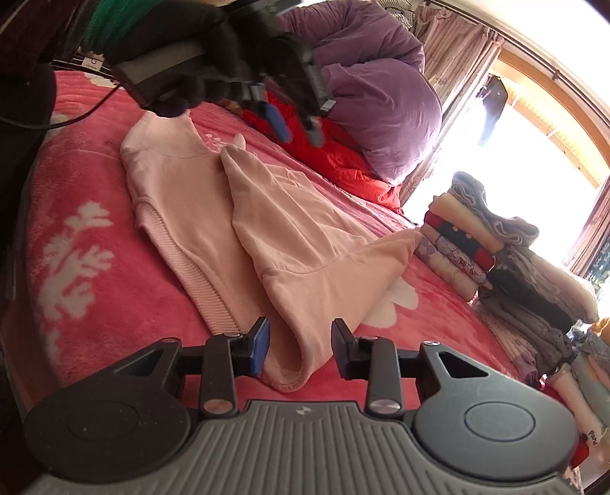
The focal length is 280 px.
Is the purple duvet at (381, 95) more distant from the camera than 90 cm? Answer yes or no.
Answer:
No.
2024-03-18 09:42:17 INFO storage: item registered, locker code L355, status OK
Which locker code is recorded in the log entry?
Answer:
L355
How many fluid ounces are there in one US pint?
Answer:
One US pint contains 16 US fluid ounces.
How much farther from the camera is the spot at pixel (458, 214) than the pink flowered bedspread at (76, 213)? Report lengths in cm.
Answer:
36.5 cm.
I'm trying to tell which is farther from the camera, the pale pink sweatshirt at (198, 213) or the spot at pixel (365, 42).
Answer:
The spot at pixel (365, 42).
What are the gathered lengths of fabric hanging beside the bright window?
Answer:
Curtains
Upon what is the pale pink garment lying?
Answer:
A pinkish-red bedspread with white patterns
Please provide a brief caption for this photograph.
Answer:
Robotic grippers work over a garment spread on a bed, with folded clothes stacked nearby.
